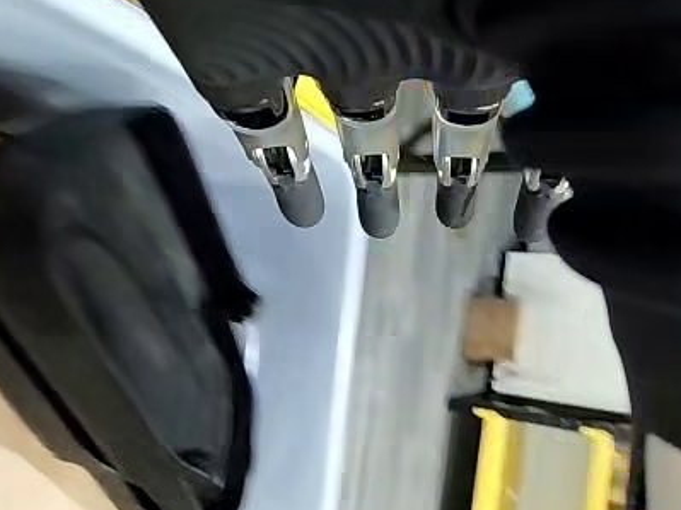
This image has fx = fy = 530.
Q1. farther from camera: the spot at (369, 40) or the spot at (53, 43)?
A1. The spot at (53, 43)

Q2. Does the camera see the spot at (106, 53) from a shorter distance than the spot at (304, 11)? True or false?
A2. False

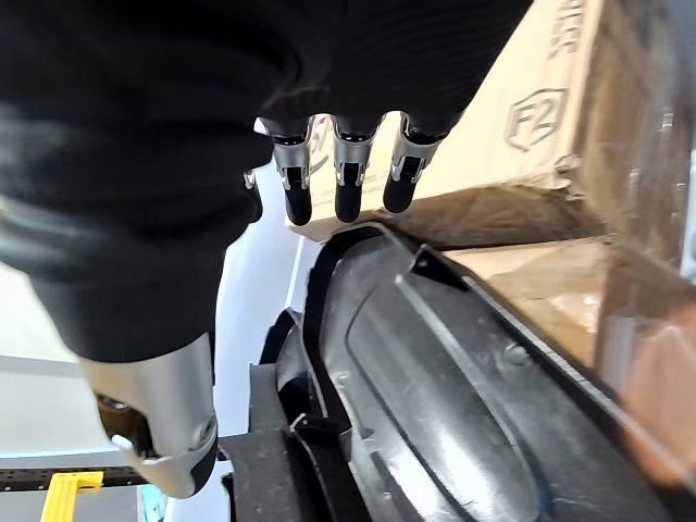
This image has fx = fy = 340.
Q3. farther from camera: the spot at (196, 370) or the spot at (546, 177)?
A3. The spot at (546, 177)

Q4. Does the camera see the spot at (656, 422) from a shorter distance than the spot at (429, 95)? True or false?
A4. False

